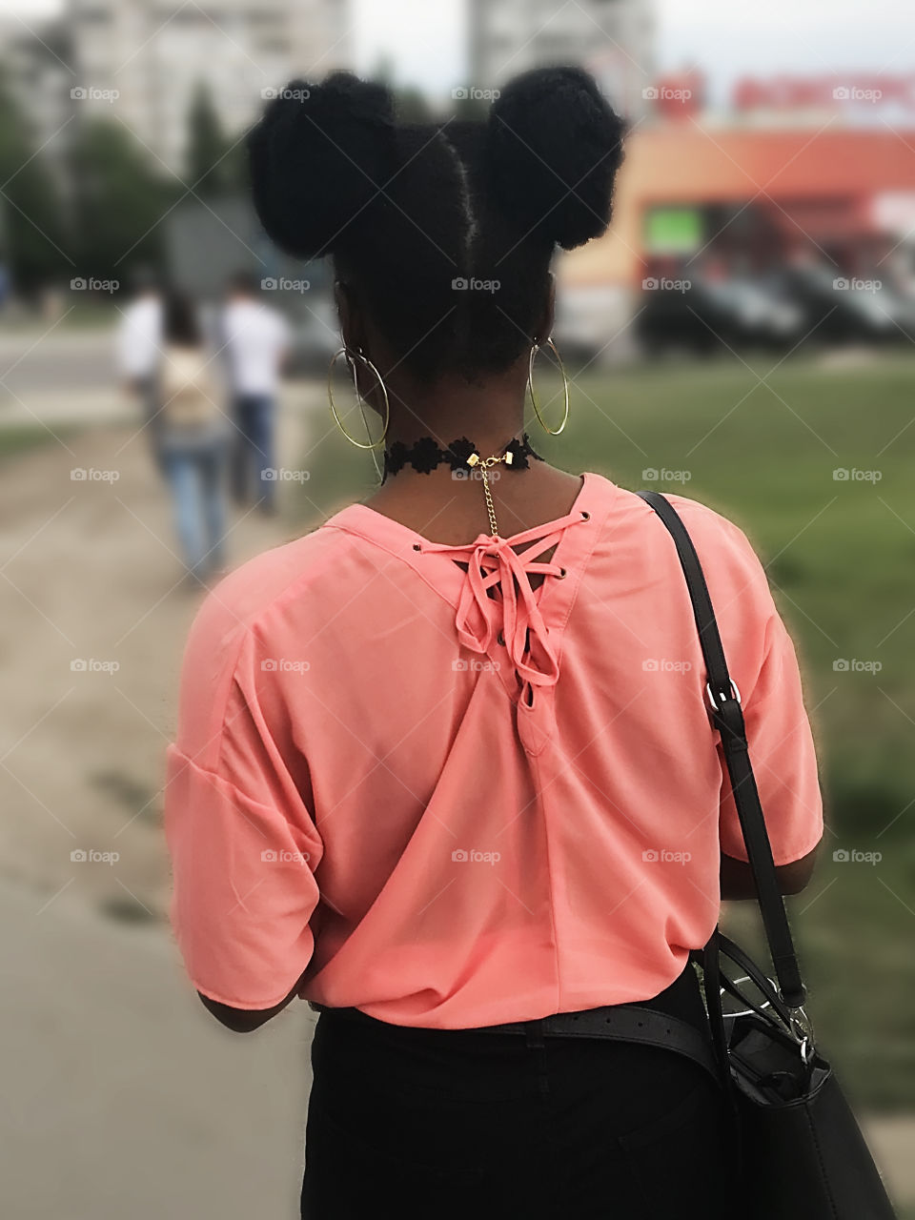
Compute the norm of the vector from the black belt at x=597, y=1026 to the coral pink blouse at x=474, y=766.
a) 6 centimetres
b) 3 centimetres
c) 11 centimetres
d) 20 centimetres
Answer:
d
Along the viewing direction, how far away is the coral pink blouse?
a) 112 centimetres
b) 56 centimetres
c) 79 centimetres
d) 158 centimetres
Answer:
a
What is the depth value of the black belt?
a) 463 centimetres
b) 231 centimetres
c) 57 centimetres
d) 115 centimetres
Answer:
d
